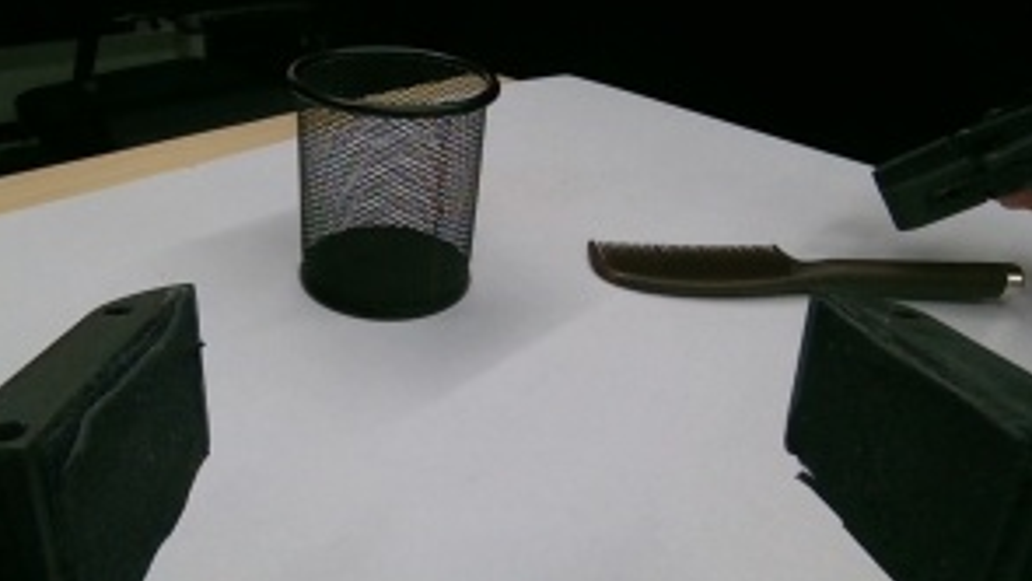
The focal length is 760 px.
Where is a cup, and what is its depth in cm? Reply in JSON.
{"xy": [390, 176], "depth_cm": 30.8}
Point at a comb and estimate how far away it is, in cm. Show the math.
Position in the image: (774, 271)
Edge pixels: (592, 267), (1018, 279)
Size in pixels = sqrt((1018 - 592)**2 + (279 - 267)**2) = 426 px
Physical size ~ 22.3 cm
Depth = focal length * physical size / size in pixels = 760 * 22.3 / 426 = 39.8 cm
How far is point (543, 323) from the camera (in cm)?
35.5
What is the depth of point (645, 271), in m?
0.388
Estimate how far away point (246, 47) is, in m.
1.803
